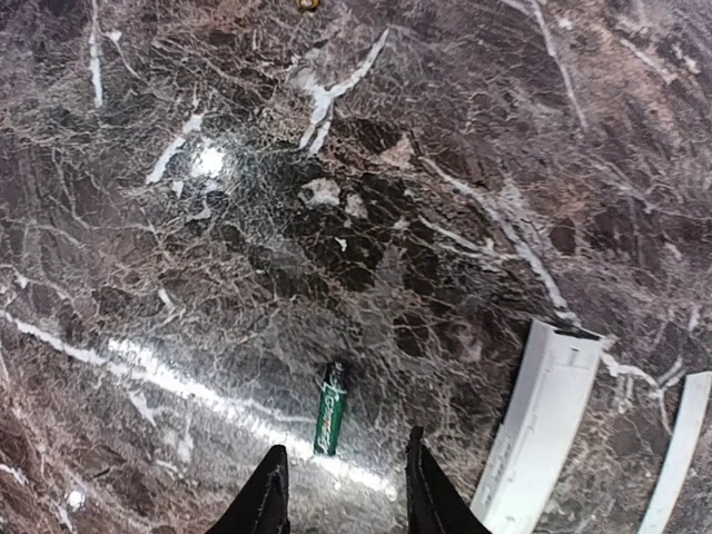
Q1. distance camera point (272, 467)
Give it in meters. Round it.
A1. Its depth is about 0.08m.

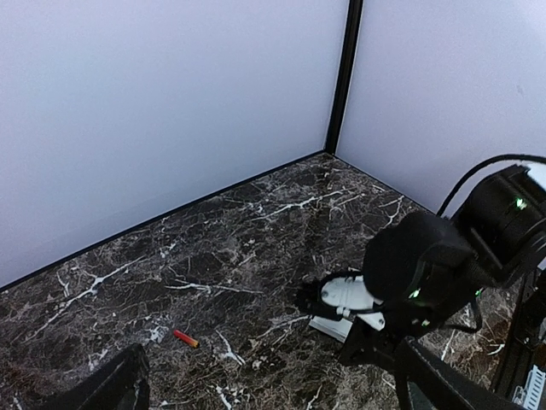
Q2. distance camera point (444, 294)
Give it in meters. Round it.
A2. Its depth is about 0.20m.

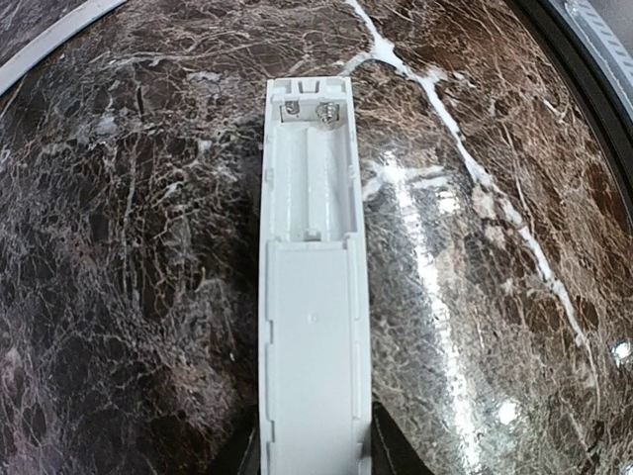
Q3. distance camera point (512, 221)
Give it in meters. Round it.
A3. Its depth is about 0.12m.

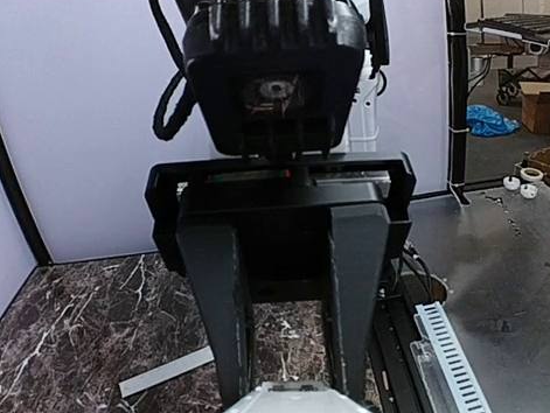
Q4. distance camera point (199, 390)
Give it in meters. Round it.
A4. Its depth is about 0.50m.

